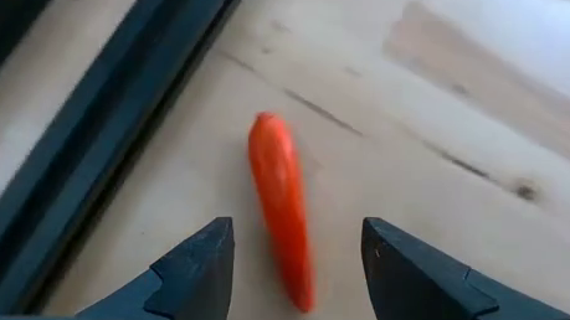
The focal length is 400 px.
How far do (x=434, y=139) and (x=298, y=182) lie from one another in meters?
0.052

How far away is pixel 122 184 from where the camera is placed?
0.126 m

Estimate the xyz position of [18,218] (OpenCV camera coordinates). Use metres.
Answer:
(-0.073, 0.016, 0.105)

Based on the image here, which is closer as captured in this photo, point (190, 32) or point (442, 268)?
point (442, 268)

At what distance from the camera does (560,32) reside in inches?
6.00

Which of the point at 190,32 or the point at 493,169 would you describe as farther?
the point at 493,169

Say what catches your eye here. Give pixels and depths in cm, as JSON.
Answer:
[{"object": "dark frame rail", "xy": [102, 115], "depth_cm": 11.2}]

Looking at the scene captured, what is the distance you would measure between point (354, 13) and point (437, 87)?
3.9cm

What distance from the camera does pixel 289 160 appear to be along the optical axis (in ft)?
0.398

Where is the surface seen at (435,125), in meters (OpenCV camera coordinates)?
(0.052, -0.012, 0.141)

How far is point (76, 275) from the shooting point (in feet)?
0.395

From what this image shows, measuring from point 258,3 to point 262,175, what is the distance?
0.063 metres

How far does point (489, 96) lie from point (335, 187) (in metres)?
0.065

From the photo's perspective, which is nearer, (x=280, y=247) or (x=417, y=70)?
(x=280, y=247)

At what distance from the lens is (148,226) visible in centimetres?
12.5

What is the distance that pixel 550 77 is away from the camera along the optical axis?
0.488ft

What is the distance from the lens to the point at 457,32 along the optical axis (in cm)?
14.8

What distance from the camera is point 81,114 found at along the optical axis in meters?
0.111
